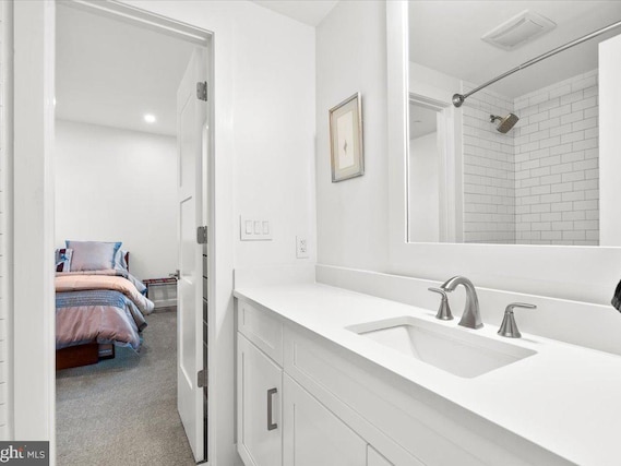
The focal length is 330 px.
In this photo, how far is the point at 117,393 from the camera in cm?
237

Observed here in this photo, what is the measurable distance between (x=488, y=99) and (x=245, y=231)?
1.19 m

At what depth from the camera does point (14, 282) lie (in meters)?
1.21

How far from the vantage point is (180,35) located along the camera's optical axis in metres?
1.59

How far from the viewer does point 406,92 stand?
1329 mm

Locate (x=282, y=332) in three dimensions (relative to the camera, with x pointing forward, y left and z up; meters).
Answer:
(1.10, 0.09, -0.33)

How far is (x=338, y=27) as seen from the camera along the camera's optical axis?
5.62 ft

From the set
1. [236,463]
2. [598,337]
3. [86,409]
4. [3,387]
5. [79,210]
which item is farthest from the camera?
[79,210]

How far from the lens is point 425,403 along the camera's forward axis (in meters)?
0.55

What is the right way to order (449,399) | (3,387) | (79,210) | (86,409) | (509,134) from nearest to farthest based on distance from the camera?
(449,399), (509,134), (3,387), (86,409), (79,210)

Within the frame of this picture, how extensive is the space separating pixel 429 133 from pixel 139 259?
4763 mm

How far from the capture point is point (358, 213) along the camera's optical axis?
1.59m

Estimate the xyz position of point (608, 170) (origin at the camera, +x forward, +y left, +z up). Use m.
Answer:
(0.76, -0.72, 0.15)

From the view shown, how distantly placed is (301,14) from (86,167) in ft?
13.5

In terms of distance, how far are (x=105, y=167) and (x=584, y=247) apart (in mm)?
5357

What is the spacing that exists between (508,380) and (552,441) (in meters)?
0.19

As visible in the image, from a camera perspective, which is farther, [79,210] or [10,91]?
[79,210]

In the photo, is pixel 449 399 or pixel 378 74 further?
pixel 378 74

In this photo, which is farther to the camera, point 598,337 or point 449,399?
point 598,337

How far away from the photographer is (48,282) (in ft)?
4.19

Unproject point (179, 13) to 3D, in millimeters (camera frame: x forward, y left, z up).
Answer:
(1517, 594, 1000)

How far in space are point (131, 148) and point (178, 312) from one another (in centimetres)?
357

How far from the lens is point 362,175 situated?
1.55 metres
